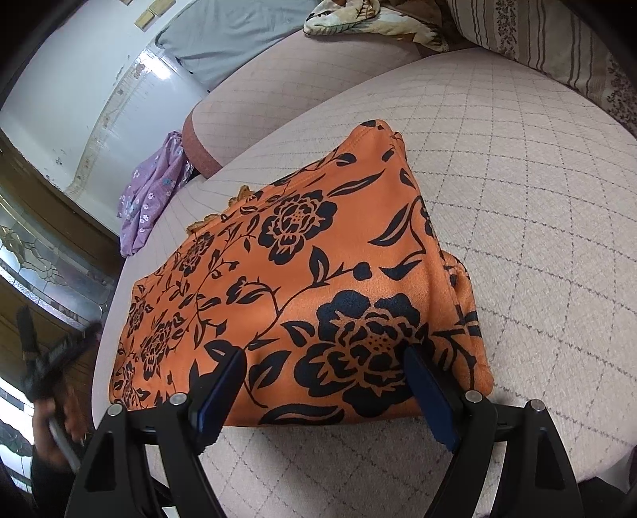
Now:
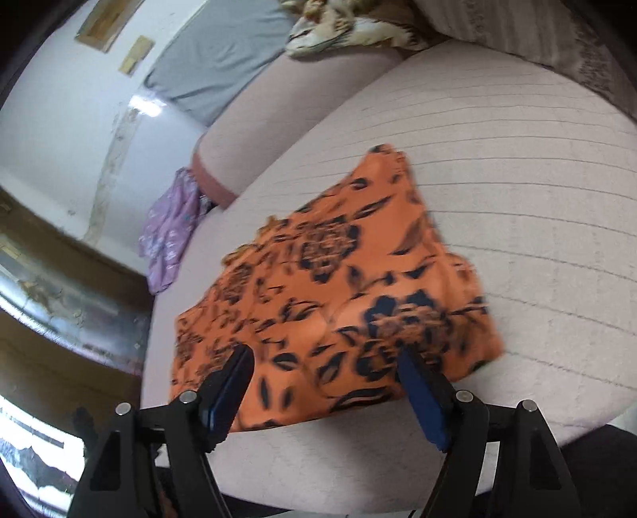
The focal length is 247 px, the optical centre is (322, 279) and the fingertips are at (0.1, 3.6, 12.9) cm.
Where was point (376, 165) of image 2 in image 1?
[366, 139]
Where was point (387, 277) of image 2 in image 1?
[358, 270]
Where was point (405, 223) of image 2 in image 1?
[392, 207]
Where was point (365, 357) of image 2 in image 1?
[314, 363]
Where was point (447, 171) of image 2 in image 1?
[450, 162]
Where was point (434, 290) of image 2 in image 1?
[417, 297]
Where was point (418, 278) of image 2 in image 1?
[398, 279]
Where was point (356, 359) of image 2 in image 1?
[302, 364]
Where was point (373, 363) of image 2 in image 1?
[323, 372]
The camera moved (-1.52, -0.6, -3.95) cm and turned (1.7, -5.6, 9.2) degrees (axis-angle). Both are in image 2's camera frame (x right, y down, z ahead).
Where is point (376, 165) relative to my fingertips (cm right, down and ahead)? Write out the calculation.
In image 1: (366, 139)
Lens distortion: too large to triangulate
Depth ≈ 24.1 cm
Right of the camera ≈ 5.9 cm
Down from the camera ≈ -12.3 cm
From the fingertips = (right, down, depth) - fingertips = (5.9, -12.3, 24.1) - (0.1, 3.6, 12.9) = (5.8, -15.9, 11.2) cm
Between the fingers? no
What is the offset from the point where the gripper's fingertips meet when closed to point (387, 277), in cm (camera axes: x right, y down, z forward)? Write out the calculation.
In image 1: (358, 270)
Lens distortion: too large to triangulate
Depth ≈ 17.7 cm
Right of the camera = (x - centre x) * depth / focal length = (387 - 322) * 17.7 / 247 = 4.7 cm
Down from the camera = (y - centre y) * depth / focal length = (277 - 279) * 17.7 / 247 = -0.1 cm
From the fingertips = (right, down, depth) - fingertips = (4.7, -0.1, 17.7) - (0.1, 3.6, 12.9) = (4.6, -3.7, 4.8) cm
Between the fingers? no
